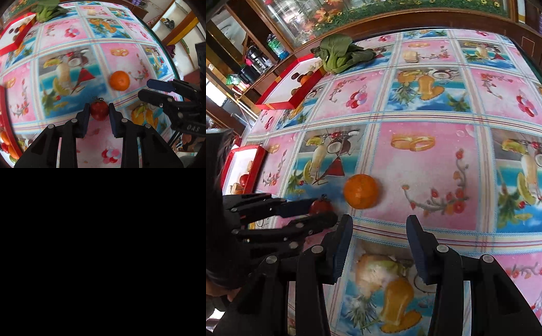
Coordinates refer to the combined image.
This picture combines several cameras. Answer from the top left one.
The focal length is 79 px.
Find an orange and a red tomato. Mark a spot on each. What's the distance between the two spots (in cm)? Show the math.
Orange: pixel (119, 80), depth: about 12.5 cm
Red tomato: pixel (99, 111), depth: about 10.3 cm
Difference in the image plane: about 5.3 cm
Depth difference = 12.5 - 10.3 = 2.2 cm
Distance = sqrt(difference in the image plane^2 + depth difference^2) = sqrt(5.3^2 + 2.2^2) = 5.7 cm
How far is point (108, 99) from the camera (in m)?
0.140
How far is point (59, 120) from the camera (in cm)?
11.1
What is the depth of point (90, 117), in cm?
12.3
